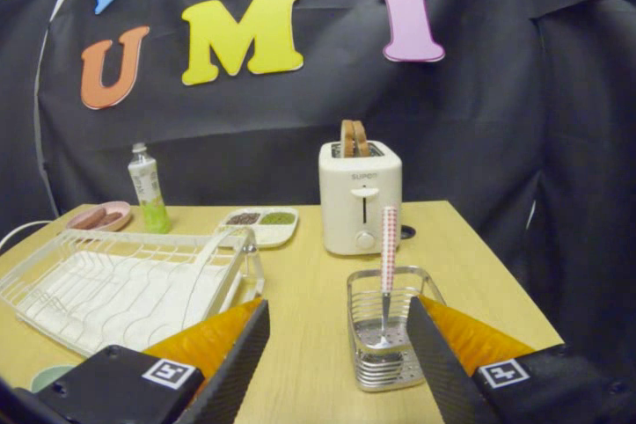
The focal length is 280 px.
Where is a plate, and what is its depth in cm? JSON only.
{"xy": [274, 221], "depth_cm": 60.5}
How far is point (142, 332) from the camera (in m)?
0.23
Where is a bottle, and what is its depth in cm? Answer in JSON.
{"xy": [144, 166], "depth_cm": 48.8}
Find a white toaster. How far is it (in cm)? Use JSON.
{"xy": [359, 179], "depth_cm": 43.0}
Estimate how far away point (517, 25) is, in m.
0.61
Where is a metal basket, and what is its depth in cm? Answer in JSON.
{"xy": [375, 366], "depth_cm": 21.1}
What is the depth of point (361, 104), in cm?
71.1
